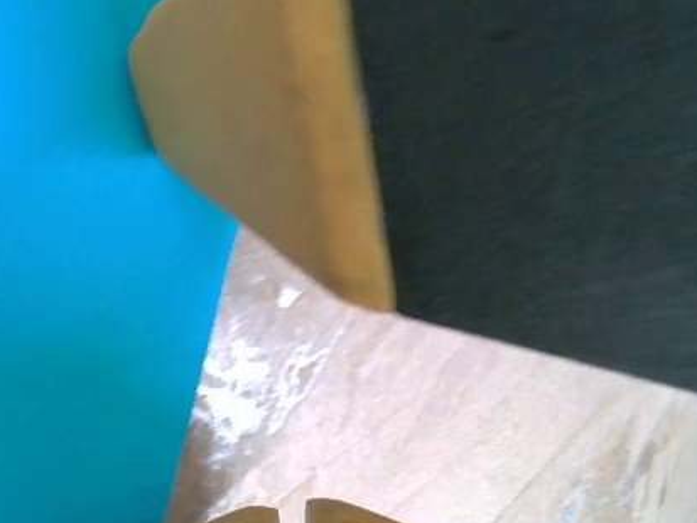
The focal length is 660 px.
**the depth at the surface at 59,265?**
about 0.075 metres

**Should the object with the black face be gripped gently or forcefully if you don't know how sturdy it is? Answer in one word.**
Gently

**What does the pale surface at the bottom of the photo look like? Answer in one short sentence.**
It is mottled and streaky, with shiny white patches of glare.

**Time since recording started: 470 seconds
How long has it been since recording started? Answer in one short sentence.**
It has been 470 seconds since recording started.

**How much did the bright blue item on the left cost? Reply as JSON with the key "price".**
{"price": "can't tell from the photo"}

**In this picture, how far from the camera is the spot near 36,309?**
about 0.074 metres

**How far off is the surface at 183,282 from whoever took this picture?**
about 0.088 metres

